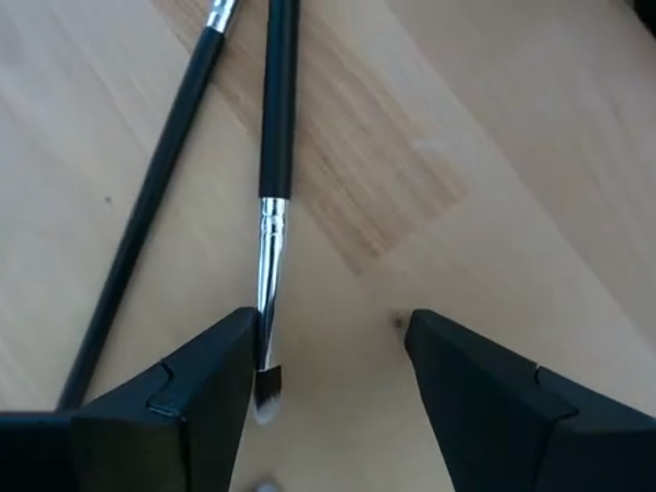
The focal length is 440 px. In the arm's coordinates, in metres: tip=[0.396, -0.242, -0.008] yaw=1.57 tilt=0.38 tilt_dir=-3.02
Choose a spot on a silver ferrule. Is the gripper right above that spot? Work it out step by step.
Silver ferrule: pixel (275, 205)
Where the gripper would land: (333, 327)
Offset right in the picture ≈ -0.013 m
Offset up in the picture ≈ 0.029 m
Picture right, in the arm's axes = (cos(yaw), sin(yaw)) = (cos(1.57), sin(1.57)) = (0.001, 1.000)
Picture up, in the arm's axes = (-sin(yaw), cos(yaw)) = (-1.000, 0.001)
Move = offset right * picture right + offset up * picture up = -0.013 * (0.001, 1.000) + 0.029 * (-1.000, 0.001) = (-0.029, -0.013) m
Goal = tip + move = (0.396, -0.242) + (-0.029, -0.013) = (0.367, -0.255) m
Length of the move = sqrt((-0.029)^2 + (-0.013)^2) = 0.032 m
Lined up (within 0.02 m)? 0.032 >= 0.02, so no
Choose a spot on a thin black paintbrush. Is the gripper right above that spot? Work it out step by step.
Thin black paintbrush: pixel (204, 56)
Where the gripper would land: (333, 327)
Offset right in the picture ≈ -0.029 m
Offset up in the picture ≈ 0.063 m
Picture right, in the arm's axes = (cos(yaw), sin(yaw)) = (cos(1.57), sin(1.57)) = (0.001, 1.000)
Picture up, in the arm's axes = (-sin(yaw), cos(yaw)) = (-1.000, 0.001)
Move = offset right * picture right + offset up * picture up = -0.029 * (0.001, 1.000) + 0.063 * (-1.000, 0.001) = (-0.063, -0.029) m
Goal = tip + move = (0.396, -0.242) + (-0.063, -0.029) = (0.333, -0.271) m
Length of the move = sqrt((-0.063)^2 + (-0.029)^2) = 0.069 m
Lined up (within 0.02 m)? 0.069 >= 0.02, so no
